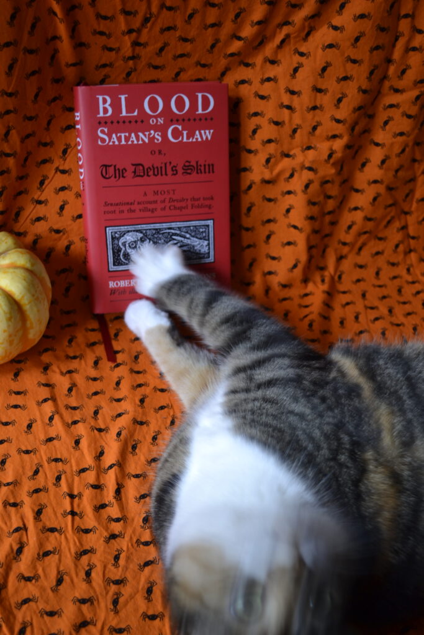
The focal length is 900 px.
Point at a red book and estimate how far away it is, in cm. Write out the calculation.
Pixel: (152, 179)
Edge pixels: (121, 310), (163, 84)
Apparent span = √((163 − 121)² + (310 − 84)²) = 230 px
Actual span ≈ 20.0 cm
Depth = focal length × actual span ÷ apparent span = 900 × 20.0 ÷ 230 = 78.3 cm
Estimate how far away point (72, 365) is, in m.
0.766
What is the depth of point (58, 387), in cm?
74.5
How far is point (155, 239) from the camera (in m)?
0.801
